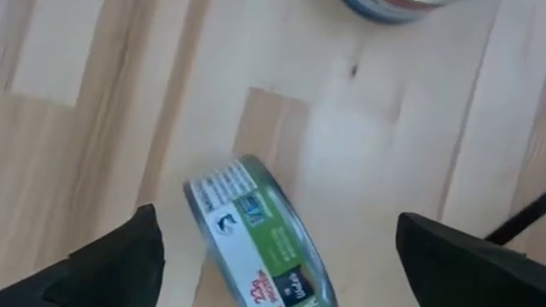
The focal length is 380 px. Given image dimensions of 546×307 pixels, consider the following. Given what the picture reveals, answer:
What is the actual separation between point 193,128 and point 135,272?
13.2cm

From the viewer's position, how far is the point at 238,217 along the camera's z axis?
0.458 ft

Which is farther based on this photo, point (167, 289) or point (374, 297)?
point (374, 297)

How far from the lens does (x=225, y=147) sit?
21.0cm

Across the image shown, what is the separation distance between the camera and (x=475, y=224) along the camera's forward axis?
0.779 ft

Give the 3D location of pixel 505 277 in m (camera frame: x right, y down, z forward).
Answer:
(0.041, 0.022, 0.069)

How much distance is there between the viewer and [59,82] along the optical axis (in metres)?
0.194

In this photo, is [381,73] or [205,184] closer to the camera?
[205,184]

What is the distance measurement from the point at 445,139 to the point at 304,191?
9.1cm

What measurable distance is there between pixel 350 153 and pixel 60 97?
6.35 inches

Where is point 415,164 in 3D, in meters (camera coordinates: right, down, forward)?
(0.084, 0.006, 0.230)

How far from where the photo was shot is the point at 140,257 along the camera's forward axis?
85mm

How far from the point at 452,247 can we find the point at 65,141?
0.188m

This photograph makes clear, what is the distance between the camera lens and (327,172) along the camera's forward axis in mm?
221

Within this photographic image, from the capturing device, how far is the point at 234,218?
5.48 inches

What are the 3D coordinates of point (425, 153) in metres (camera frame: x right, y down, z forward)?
(0.090, 0.000, 0.231)

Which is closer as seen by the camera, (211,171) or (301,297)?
(301,297)

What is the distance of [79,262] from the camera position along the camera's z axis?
0.232 feet

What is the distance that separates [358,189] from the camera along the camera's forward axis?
224mm

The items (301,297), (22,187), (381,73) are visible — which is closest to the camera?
(301,297)

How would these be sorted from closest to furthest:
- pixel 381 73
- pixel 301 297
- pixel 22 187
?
pixel 301 297 → pixel 22 187 → pixel 381 73

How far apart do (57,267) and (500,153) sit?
24.8cm

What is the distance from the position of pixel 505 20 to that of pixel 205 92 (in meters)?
0.185
